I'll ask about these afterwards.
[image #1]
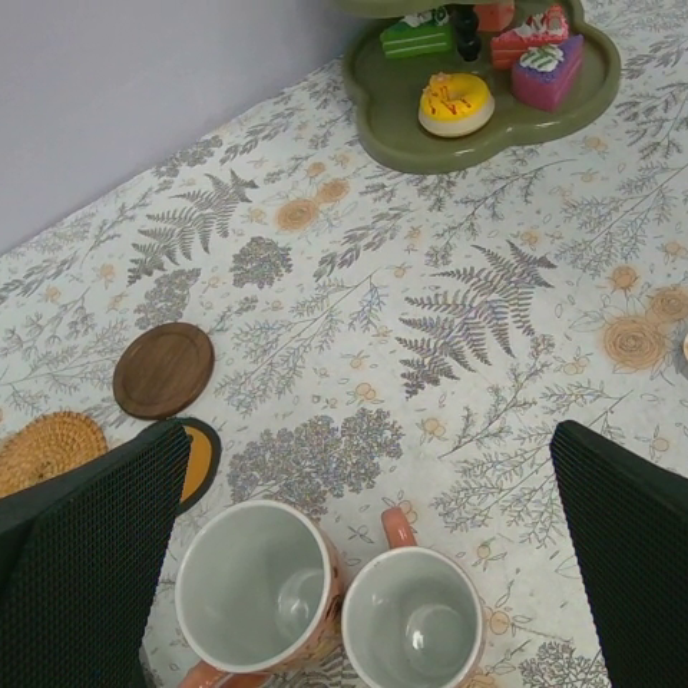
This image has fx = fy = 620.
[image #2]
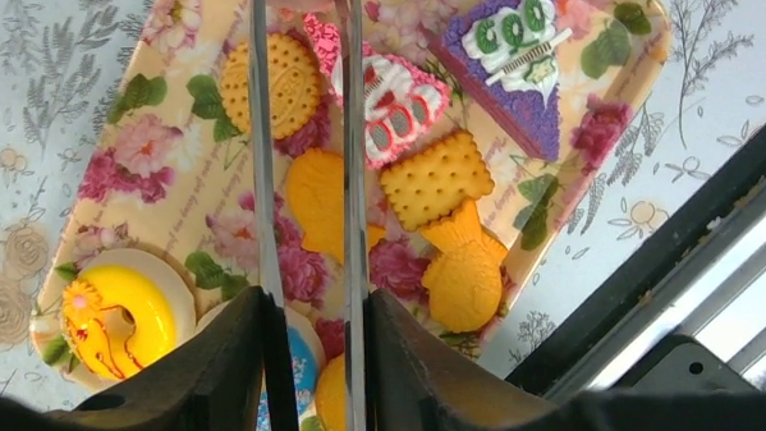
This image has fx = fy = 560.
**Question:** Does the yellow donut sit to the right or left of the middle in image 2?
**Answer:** left

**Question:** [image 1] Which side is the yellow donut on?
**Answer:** right

